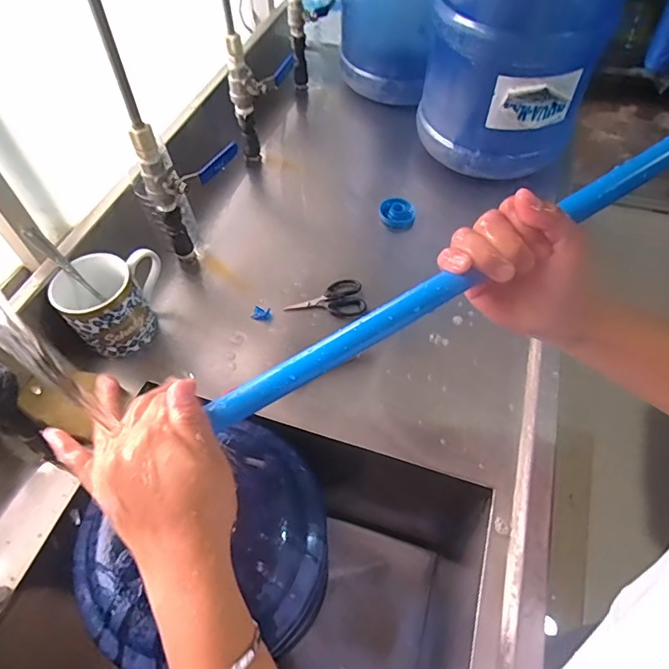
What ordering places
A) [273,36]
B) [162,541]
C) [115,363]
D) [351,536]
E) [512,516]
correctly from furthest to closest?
[273,36] > [351,536] > [115,363] > [512,516] > [162,541]

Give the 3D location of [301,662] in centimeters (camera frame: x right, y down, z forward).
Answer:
(-5.0, 49.8, 71.6)

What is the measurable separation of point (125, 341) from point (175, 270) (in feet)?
0.535

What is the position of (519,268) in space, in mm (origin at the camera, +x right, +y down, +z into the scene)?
(126, -45, 323)

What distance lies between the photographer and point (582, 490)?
1.346 meters

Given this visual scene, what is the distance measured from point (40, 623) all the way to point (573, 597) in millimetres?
1288

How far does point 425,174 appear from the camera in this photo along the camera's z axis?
823 millimetres

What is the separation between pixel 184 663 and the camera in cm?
25.9

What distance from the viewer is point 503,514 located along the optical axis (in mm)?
490

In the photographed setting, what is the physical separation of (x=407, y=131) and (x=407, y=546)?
774 mm

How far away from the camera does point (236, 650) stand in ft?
0.871

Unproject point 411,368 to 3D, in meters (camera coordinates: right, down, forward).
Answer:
(0.097, 0.043, 0.596)

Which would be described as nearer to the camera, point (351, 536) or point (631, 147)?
point (351, 536)

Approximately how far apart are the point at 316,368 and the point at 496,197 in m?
0.623

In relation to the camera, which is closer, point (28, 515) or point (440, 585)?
point (28, 515)

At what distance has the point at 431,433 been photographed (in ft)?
1.797

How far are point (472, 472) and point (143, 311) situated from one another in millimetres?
435

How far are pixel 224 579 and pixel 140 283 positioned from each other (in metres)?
0.429

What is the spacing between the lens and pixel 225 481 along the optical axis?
0.973 feet

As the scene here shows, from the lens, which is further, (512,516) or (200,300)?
(200,300)

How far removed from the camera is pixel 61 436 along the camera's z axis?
32.3 cm

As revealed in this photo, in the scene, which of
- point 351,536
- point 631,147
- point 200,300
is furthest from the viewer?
point 631,147

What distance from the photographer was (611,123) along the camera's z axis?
80.82 inches
